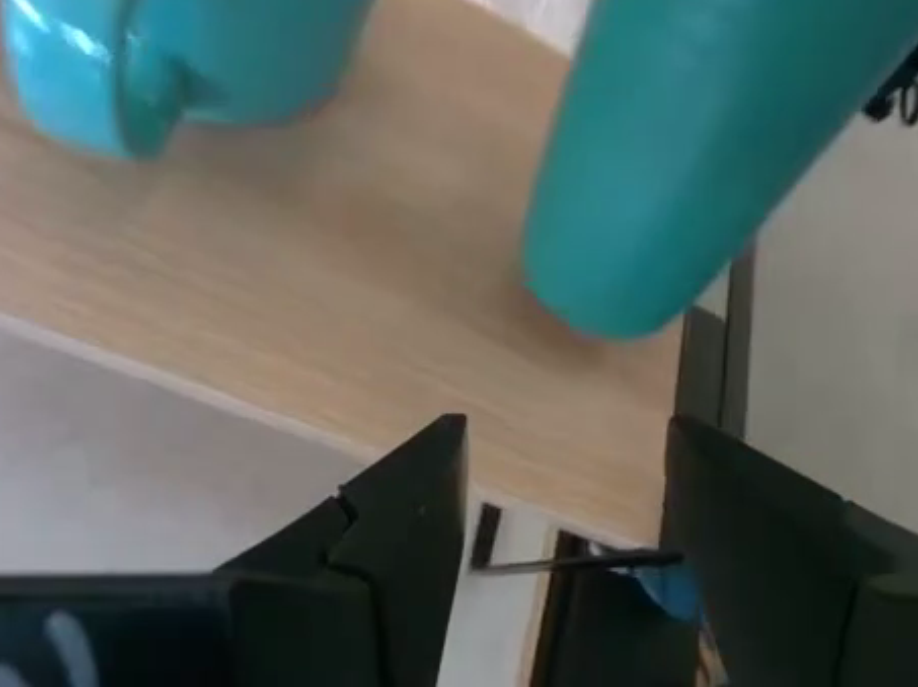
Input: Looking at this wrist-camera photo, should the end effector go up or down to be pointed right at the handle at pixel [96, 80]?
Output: up
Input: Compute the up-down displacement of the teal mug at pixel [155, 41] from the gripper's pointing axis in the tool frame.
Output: 6.6cm up
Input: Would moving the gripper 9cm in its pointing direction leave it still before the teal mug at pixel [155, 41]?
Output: nope
